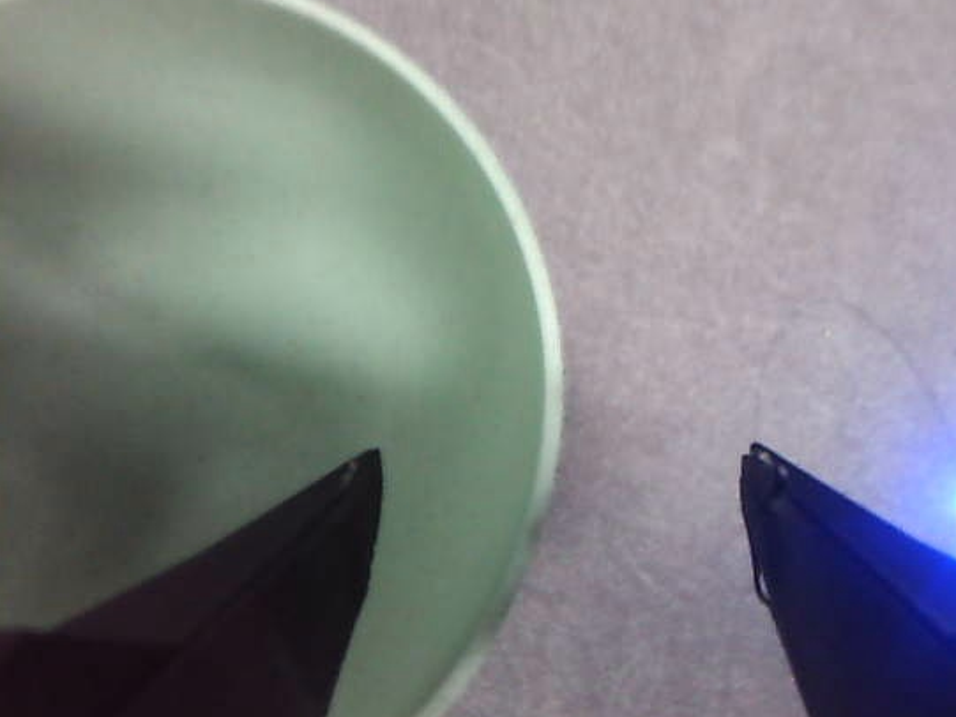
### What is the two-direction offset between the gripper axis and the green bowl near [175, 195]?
9.9 centimetres to the left, 2.8 centimetres up

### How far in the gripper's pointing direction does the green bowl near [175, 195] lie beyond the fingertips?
8.8 centimetres

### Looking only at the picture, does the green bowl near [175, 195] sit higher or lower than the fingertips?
higher

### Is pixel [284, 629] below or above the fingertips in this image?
below

